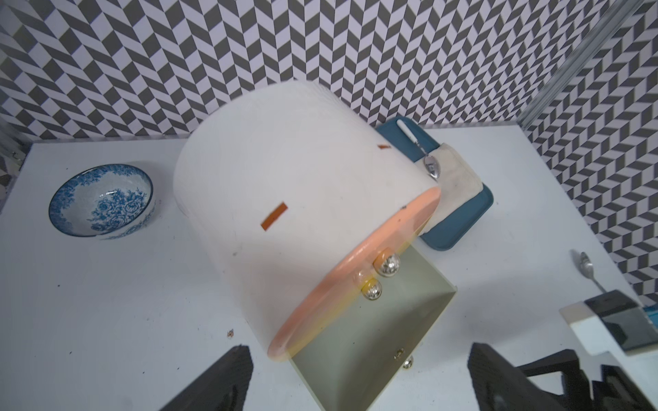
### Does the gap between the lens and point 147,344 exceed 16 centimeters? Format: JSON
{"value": true}

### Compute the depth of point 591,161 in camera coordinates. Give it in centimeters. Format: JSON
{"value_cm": 57.7}

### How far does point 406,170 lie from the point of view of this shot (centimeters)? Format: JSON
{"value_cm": 20.1}

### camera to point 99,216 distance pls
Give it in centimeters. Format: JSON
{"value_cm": 36.5}

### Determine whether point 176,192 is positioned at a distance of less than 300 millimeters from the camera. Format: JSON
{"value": true}

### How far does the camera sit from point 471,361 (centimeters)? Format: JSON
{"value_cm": 8.7}

